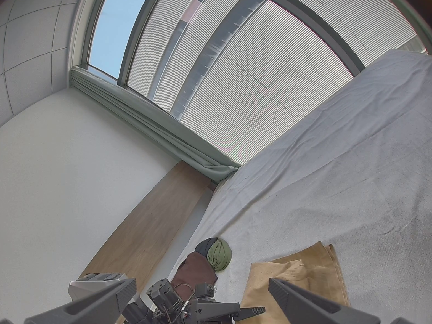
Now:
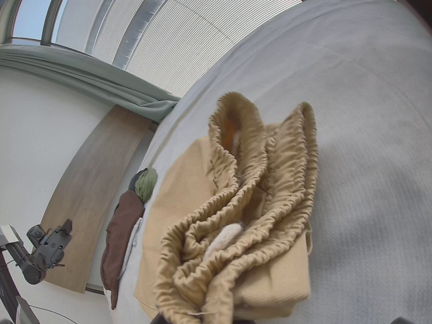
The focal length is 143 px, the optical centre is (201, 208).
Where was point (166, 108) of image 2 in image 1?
[227, 172]
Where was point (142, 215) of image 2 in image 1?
[214, 283]
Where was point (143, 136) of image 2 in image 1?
[202, 193]
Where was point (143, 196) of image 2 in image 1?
[217, 266]
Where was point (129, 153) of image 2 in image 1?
[189, 207]
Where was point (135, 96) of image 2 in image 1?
[200, 157]
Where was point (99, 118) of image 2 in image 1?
[166, 170]
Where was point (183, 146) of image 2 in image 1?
[264, 240]
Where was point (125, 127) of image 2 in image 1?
[188, 182]
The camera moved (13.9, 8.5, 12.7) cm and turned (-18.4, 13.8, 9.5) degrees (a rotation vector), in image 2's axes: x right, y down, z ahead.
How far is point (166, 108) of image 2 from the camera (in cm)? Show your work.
Same point in image 1: (227, 172)
Lens distortion: too large to triangulate
Depth ~ 101.1 cm
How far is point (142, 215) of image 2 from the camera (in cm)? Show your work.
Same point in image 1: (214, 283)
Lens distortion: too large to triangulate
Depth ~ 42.9 cm
